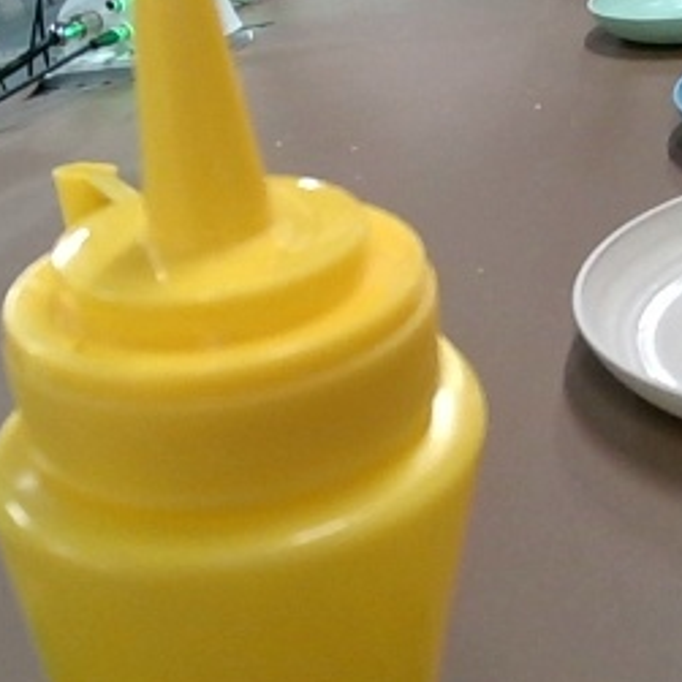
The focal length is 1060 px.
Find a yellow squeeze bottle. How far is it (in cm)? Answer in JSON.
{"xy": [229, 468], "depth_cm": 7.9}
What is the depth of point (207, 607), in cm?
8.1
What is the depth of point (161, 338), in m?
0.08
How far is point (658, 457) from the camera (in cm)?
35.0
